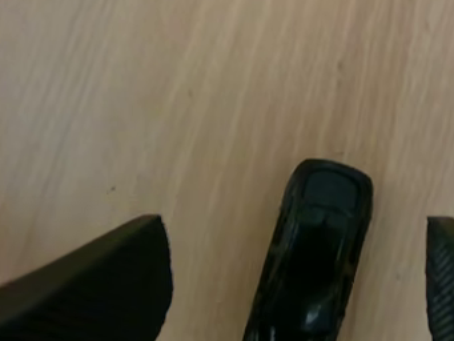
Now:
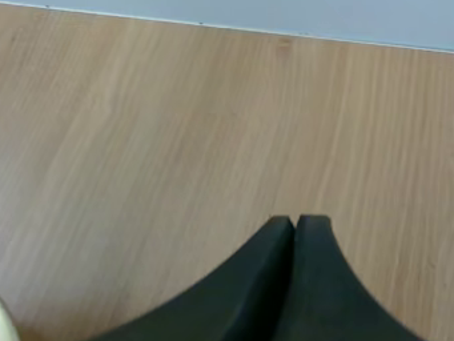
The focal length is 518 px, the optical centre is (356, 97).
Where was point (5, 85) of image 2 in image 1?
out of view
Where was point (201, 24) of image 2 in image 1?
out of view
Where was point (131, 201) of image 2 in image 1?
out of view
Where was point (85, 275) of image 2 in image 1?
out of view
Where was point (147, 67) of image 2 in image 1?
out of view
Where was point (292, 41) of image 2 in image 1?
out of view
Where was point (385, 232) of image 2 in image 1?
out of view
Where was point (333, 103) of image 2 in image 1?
out of view
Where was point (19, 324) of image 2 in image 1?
out of view
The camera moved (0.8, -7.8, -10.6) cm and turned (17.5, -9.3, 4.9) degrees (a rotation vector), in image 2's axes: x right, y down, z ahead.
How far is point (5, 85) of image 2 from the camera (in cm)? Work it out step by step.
In image 1: out of view, so can't triangulate
Estimated depth ≈ 39.4 cm
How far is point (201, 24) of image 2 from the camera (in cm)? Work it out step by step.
In image 1: out of view, so can't triangulate
Estimated depth ≈ 40.7 cm
